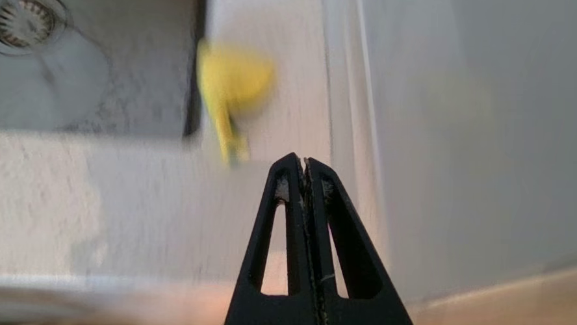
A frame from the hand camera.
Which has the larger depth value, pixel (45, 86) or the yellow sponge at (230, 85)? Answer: Pixel (45, 86)
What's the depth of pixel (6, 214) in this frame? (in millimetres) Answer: 266 millimetres
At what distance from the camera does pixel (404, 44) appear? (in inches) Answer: 10.0 inches
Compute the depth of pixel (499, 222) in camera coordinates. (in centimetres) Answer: 17.7 centimetres
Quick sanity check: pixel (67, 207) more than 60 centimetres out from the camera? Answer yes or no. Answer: No
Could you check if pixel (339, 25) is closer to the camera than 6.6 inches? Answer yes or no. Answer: No
